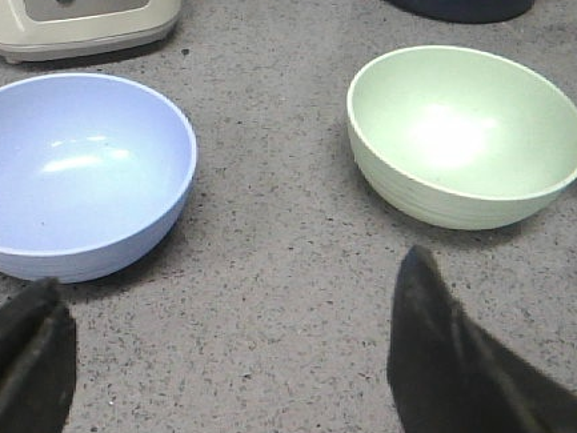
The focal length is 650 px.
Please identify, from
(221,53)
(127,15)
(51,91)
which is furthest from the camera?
(221,53)

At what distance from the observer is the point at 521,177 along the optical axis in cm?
39.5

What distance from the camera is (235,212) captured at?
38.3 centimetres

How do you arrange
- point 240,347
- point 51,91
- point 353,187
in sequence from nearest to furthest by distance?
point 240,347 → point 51,91 → point 353,187

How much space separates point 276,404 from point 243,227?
4.27 inches

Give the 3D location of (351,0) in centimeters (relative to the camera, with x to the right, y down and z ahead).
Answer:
(5.3, -18.5, 55.6)

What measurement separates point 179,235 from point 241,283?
0.159ft

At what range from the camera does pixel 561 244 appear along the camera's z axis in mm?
387

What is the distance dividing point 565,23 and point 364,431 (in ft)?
1.35

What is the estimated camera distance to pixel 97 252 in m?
0.29

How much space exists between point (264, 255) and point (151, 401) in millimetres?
102

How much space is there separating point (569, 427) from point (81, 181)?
338 mm

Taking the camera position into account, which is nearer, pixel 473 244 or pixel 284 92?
pixel 473 244

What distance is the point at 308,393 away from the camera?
311 mm

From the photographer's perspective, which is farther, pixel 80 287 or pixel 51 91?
pixel 51 91

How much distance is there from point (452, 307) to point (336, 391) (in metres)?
0.23

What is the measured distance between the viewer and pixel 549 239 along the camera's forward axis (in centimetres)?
38.9

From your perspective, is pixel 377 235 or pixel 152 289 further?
pixel 377 235

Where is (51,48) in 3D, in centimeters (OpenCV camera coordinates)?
(-16.3, -11.5, 43.6)

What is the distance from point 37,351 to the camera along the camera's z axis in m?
0.09

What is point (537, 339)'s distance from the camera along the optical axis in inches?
13.48

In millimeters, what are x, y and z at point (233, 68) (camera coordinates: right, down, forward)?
(-40, -110, 478)

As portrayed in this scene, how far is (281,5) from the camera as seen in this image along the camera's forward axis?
542 millimetres
